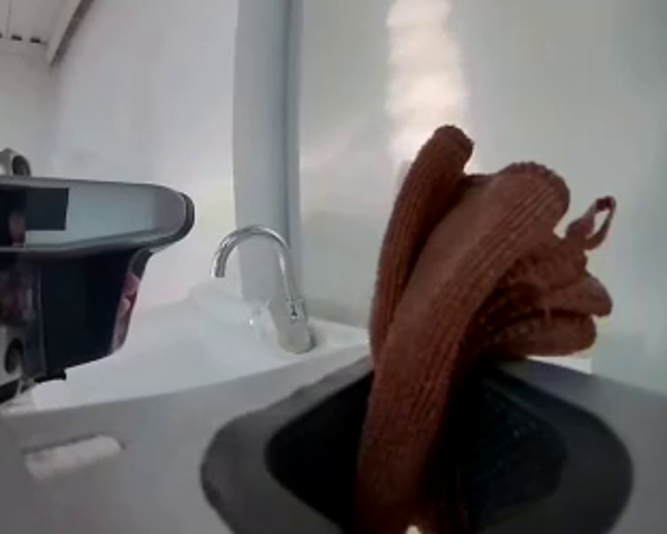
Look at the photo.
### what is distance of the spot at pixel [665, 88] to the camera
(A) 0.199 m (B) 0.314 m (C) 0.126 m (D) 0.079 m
(B)

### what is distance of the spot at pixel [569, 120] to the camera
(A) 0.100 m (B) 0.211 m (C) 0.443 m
(C)

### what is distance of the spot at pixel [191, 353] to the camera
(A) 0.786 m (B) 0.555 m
(A)

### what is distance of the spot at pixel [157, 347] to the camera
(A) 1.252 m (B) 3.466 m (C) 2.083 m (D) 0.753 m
(D)

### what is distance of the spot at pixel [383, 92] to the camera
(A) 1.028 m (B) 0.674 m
(B)

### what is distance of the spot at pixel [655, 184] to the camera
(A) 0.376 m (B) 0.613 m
(A)

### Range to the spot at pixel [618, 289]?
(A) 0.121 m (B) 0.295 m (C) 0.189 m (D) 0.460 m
(D)

